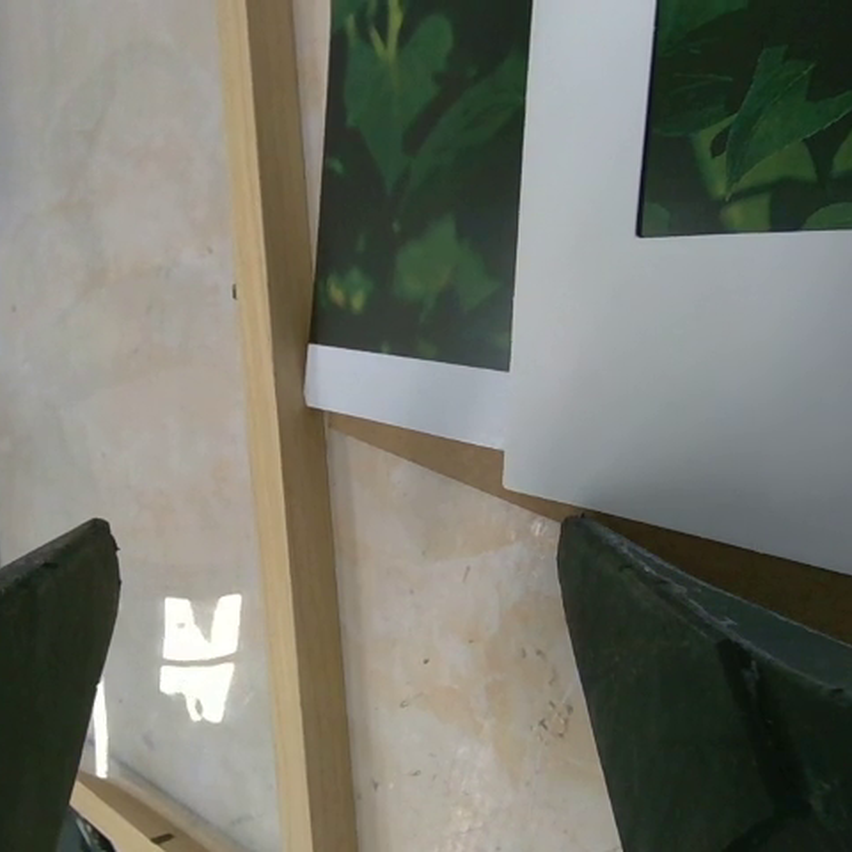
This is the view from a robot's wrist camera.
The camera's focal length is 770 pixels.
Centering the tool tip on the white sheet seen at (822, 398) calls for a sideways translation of 7.4cm right.
